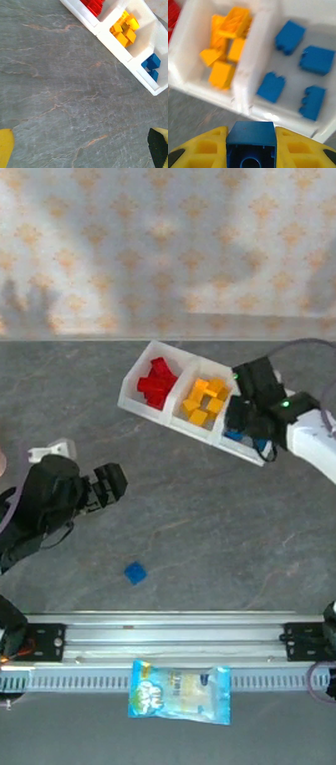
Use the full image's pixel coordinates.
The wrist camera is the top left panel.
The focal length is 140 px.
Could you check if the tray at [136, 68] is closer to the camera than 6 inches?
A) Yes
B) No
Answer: B)
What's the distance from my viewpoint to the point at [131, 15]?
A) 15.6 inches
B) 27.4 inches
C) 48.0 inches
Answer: A)
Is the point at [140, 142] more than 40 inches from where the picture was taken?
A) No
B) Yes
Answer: A)
